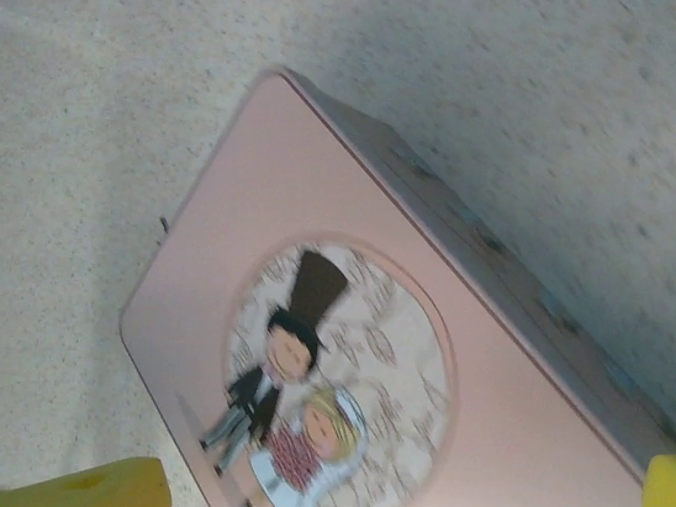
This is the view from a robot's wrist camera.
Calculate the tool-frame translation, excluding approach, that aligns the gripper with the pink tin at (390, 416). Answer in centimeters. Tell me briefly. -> Move the gripper 0.4 cm left and 4.4 cm down.
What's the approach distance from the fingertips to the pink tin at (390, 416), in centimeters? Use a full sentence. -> Along the gripper's pointing direction, the pink tin at (390, 416) lies ahead of the fingertips by 7.2 cm.
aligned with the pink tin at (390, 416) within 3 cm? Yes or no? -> no
